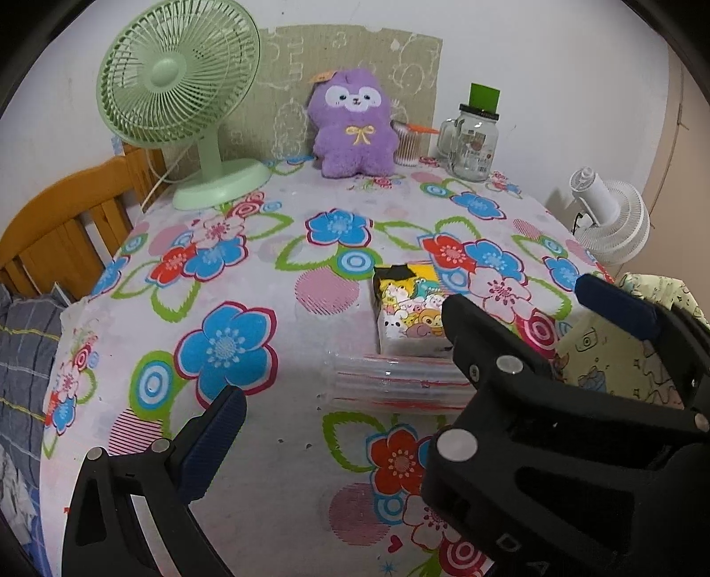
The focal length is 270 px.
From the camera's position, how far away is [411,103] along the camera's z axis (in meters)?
0.421

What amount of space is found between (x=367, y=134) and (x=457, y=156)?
0.167 metres

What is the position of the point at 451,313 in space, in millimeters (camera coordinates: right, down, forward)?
(34, 1, 95)

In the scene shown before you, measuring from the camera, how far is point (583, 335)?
143 mm

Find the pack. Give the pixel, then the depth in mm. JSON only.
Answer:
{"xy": [410, 313], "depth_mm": 178}

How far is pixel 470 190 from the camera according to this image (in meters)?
0.396

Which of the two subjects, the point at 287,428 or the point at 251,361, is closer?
the point at 287,428

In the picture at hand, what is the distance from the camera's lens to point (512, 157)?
52.8cm

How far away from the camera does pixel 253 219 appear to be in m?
0.303

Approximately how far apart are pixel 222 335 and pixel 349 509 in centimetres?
15.0

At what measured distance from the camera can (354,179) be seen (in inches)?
15.21

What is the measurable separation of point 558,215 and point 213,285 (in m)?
0.957

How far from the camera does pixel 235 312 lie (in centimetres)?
20.5

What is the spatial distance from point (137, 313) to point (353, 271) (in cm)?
21.4

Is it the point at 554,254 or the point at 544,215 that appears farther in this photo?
the point at 544,215

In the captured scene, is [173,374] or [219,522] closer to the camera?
[219,522]

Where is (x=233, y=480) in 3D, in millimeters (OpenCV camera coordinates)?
(-71, 98, 122)

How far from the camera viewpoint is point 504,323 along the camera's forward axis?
20.7cm
